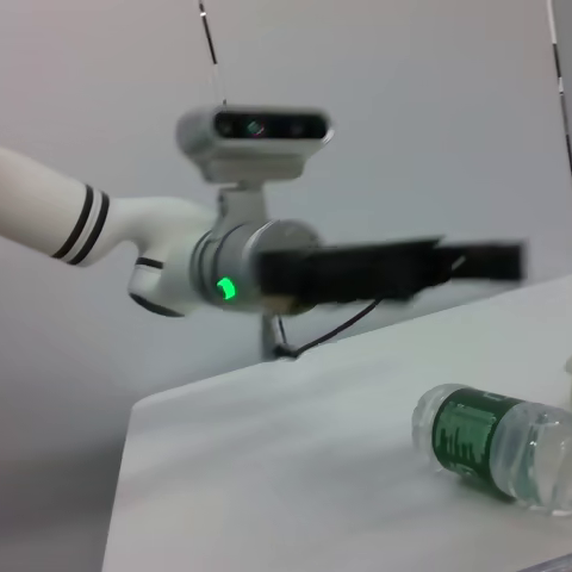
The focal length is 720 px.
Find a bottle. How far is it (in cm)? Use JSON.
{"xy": [528, 453], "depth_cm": 42.8}
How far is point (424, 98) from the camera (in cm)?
87.7
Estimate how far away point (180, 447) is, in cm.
67.3
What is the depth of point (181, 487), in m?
0.591
